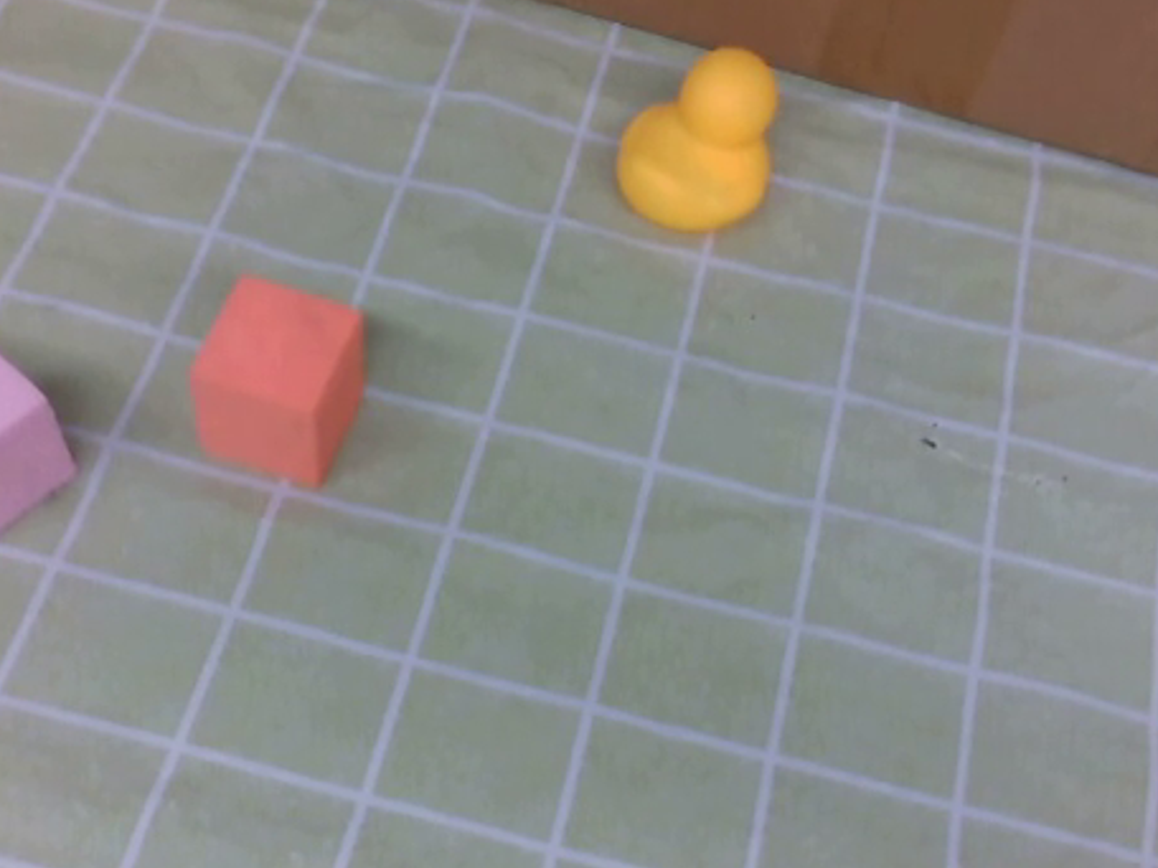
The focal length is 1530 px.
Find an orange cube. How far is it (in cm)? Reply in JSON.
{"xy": [275, 376], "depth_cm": 39.4}
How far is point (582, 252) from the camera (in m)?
0.470
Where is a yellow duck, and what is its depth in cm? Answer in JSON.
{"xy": [694, 158], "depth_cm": 46.1}
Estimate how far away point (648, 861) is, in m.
0.377
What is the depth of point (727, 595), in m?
0.415
